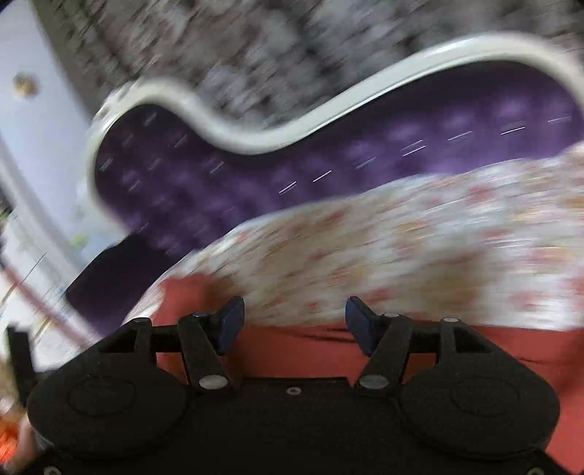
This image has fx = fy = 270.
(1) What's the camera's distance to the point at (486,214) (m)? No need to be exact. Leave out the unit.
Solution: 0.26
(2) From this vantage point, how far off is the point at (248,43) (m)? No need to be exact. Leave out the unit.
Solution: 0.51
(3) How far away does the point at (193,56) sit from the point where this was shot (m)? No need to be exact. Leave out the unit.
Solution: 0.54
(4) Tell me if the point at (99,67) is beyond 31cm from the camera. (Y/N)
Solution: Y
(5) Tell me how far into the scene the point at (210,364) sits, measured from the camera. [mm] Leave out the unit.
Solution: 62
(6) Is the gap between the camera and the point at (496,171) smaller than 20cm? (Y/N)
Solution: N
